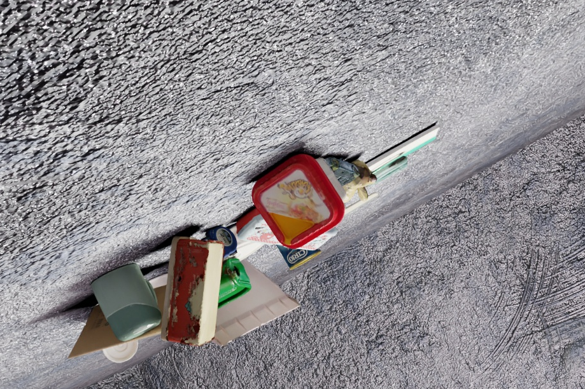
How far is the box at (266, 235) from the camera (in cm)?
108.5
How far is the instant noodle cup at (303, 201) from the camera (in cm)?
87.2
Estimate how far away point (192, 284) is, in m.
0.900
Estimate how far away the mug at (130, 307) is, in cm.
97.1
